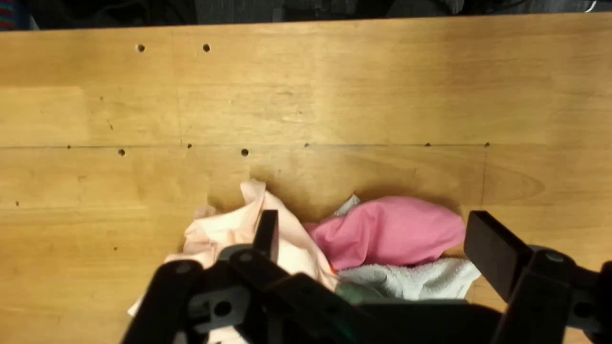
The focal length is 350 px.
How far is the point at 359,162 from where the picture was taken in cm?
42.5

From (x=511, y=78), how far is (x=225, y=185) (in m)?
0.357

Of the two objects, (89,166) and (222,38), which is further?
(89,166)

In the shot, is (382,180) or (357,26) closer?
(357,26)

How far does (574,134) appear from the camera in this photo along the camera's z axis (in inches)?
15.64

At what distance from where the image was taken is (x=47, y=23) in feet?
4.073

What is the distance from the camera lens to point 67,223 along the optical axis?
47.3 cm

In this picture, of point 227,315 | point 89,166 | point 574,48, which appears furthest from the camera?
point 89,166

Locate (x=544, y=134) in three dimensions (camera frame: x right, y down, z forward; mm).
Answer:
(271, -45, 400)

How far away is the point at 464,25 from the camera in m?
0.385

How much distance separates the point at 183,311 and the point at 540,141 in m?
0.439

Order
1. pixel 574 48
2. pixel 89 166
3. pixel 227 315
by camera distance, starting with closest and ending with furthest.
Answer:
pixel 227 315, pixel 574 48, pixel 89 166

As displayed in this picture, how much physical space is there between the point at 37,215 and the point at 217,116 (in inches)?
11.31

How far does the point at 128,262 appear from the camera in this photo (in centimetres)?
47.7

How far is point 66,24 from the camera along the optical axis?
49.20 inches

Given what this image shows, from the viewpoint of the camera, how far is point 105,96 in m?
0.434

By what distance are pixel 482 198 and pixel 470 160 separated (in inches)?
1.92

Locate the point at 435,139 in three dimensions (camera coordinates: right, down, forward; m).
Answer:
(0.150, -0.041, 0.412)

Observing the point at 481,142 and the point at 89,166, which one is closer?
the point at 481,142

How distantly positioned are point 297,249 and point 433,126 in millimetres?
212

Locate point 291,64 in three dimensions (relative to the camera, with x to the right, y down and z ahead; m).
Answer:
(-0.018, -0.128, 0.409)

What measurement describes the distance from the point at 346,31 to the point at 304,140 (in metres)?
0.133

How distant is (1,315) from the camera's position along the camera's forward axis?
50.9cm
